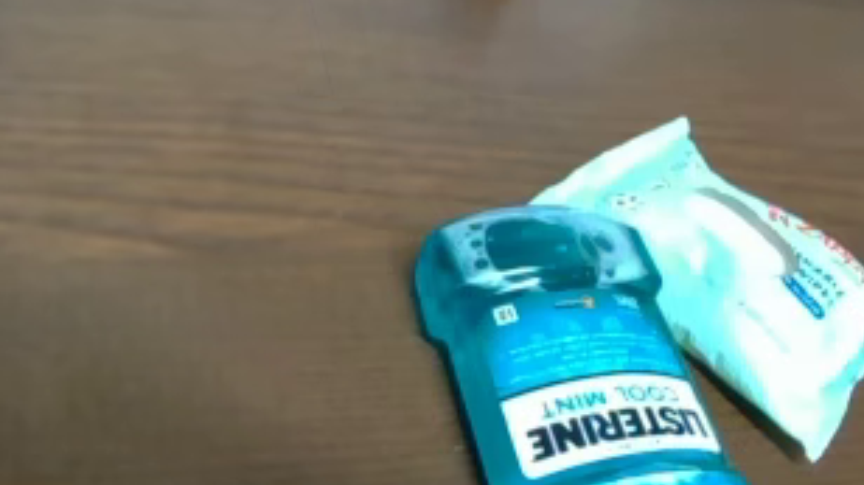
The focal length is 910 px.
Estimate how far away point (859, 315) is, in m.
0.288
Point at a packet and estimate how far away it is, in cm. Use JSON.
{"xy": [778, 309], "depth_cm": 28.6}
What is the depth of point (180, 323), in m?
0.277
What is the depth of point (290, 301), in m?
0.292
